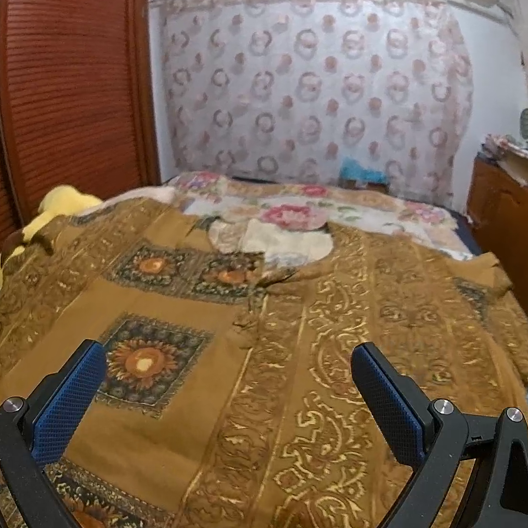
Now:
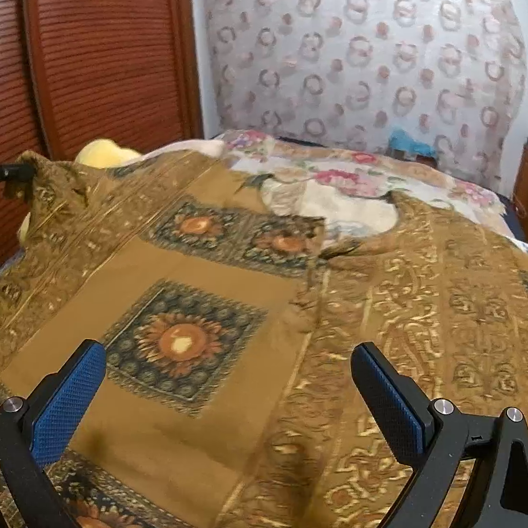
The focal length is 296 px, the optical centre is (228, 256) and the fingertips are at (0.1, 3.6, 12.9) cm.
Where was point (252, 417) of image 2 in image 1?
[205, 416]
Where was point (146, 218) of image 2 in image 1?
[109, 261]
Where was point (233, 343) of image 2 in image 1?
[187, 360]
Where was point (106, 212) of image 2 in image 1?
[74, 256]
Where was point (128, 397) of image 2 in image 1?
[102, 409]
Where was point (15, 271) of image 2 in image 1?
out of view
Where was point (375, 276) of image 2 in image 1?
[309, 298]
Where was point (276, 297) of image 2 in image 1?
[221, 321]
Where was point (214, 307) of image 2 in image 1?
[170, 333]
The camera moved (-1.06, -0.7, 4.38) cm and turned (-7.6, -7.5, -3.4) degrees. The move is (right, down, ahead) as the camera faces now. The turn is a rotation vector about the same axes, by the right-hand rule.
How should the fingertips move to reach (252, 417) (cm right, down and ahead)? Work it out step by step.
Match in image 1: (205, 416)
Lens distortion: significant, but it mostly cancels in the depth
Without the rotation = (205, 416) rotated by (7.6, 7.5, 3.4) degrees = (236, 368)
Disparity in y = 368 - 417 = -49 px
Pixels from centre = 368 - 256 = 112 px
Depth = (focal length · move down - pixels from centre · move ahead) / disparity = (296 · (-0.7) - 112 · 4.38) / (-49) = (-207.2 - 490.56) / (-49) = -697.76 / (-49) = 14.2 cm
Right of the camera ≈ 1.3 cm
Down from the camera ≈ 8.7 cm
From the fingertips = (right, down, depth) - fingertips = (1.3, 8.7, 14.2) - (0.1, 3.6, 12.9) = (1.2, 5.1, 1.3) cm
Between the fingers? no
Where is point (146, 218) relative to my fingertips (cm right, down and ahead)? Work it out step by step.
Match in image 1: (109, 261)
Lens distortion: small
Without the rotation = (109, 261) rotated by (7.6, 7.5, 3.4) degrees = (152, 216)
Disparity in x = 152 - 146 = 6 px, too small to triangulate
Estimated depth ≈ 30.6 cm
Right of the camera ≈ -8.8 cm
Down from the camera ≈ -4.1 cm
From the fingertips = (right, down, depth) - fingertips = (-8.8, -4.1, 30.6) - (0.1, 3.6, 12.9) = (-8.9, -7.7, 17.7) cm
Between the fingers? no
